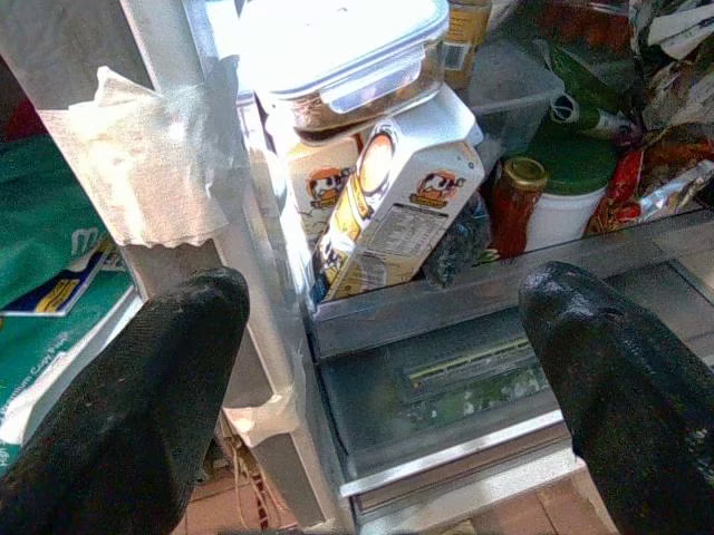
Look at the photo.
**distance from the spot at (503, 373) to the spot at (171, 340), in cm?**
~47.0 centimetres

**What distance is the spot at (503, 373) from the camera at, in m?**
I'd say 0.489 metres.

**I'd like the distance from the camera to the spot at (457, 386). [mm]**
It's roughly 479 millimetres from the lens.

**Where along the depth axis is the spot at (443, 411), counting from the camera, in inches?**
That's 18.2 inches.

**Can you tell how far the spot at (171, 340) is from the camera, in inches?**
About 2.7 inches.

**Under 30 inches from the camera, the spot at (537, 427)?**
Yes

